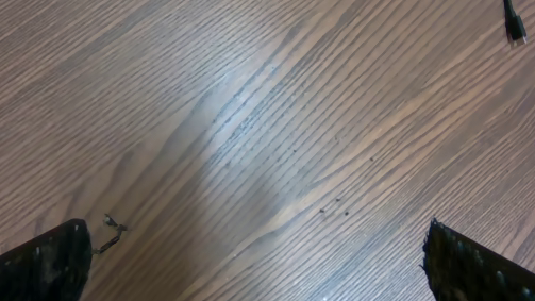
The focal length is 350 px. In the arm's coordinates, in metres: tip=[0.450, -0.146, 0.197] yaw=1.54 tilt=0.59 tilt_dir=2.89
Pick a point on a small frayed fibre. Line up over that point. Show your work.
Small frayed fibre: at (117, 234)
Spot straight below the gripper: (227, 183)
Error right in the picture ≈ -0.088 m
Error up in the picture ≈ -0.041 m
Picture right, in the arm's axes = (cos(yaw), sin(yaw)) = (cos(1.54), sin(1.54)) = (0.031, 1.000)
Picture up, in the arm's axes = (-sin(yaw), cos(yaw)) = (-1.000, 0.031)
Move = error right * picture right + error up * picture up = -0.088 * (0.031, 1.000) + (-0.041) * (-1.000, 0.031) = (0.038, -0.089) m
New position = tip + move = (0.450, -0.146) + (0.038, -0.089) = (0.488, -0.235) m
Distance to move = sqrt(0.038^2 + (-0.089)^2) = 0.097 m
Lined up already (within 0.02 m)? 0.097 >= 0.02, so no
